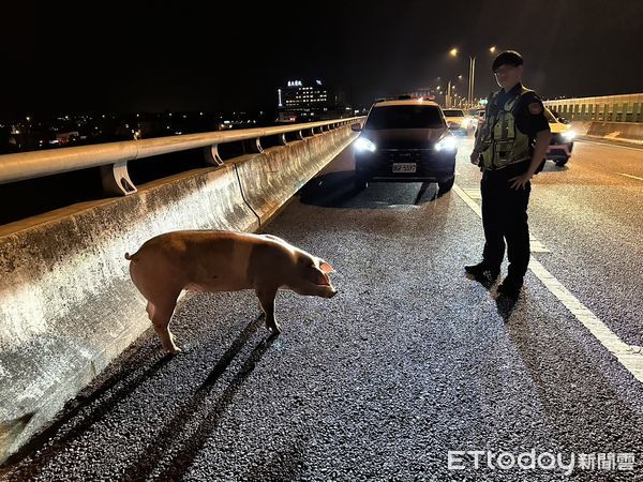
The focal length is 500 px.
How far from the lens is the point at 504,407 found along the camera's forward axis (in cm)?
262

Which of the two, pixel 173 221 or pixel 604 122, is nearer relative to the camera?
pixel 173 221

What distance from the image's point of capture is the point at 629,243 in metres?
5.91

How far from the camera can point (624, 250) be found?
5.64 metres

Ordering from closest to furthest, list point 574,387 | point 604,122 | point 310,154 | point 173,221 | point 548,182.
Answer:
point 574,387 → point 173,221 → point 548,182 → point 310,154 → point 604,122

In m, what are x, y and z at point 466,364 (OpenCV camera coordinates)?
(0.90, 0.76, 3.08)

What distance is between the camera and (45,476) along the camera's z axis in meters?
2.15

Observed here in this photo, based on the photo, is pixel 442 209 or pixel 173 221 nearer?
pixel 173 221

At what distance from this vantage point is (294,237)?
640 centimetres

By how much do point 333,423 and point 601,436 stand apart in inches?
50.3

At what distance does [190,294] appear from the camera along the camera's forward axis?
443 centimetres

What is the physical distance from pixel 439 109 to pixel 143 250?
922 centimetres

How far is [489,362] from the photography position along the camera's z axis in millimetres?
3098

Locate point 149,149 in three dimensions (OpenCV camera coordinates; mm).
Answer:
(-1459, -777, 4234)

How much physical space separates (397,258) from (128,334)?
300cm

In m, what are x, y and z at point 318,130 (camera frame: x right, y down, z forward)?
(-0.13, -5.41, 24.33)

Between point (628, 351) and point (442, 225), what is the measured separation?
4019mm

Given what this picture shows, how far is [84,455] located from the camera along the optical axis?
7.48 ft

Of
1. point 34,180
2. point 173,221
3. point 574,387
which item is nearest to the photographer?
point 574,387

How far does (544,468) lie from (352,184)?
31.1 feet

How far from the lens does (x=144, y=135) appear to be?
45312 mm

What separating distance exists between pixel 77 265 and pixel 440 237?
14.8 ft

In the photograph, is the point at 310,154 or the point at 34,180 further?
the point at 310,154
